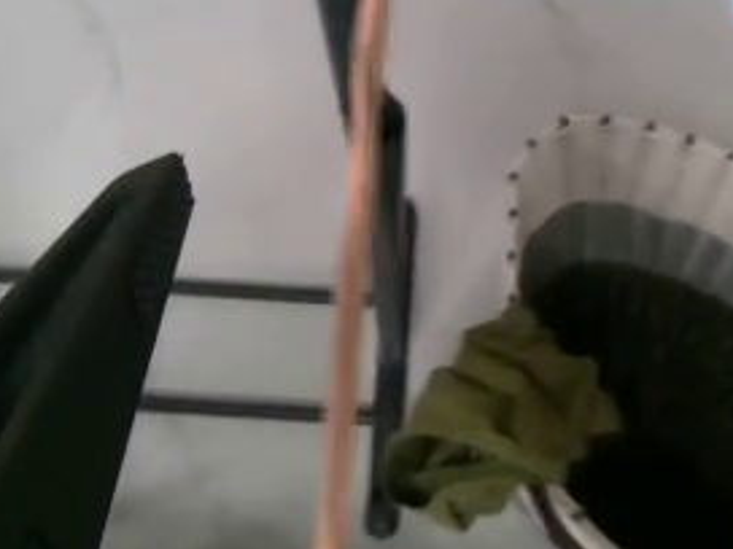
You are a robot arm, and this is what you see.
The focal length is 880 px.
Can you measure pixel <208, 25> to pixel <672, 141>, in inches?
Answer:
29.2 inches
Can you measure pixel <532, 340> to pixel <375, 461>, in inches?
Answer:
18.5 inches
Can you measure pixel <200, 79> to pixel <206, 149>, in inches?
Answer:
4.0 inches
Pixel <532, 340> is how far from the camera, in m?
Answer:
0.623 metres
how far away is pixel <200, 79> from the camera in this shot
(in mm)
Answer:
1193 millimetres
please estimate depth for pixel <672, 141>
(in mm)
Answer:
684 millimetres
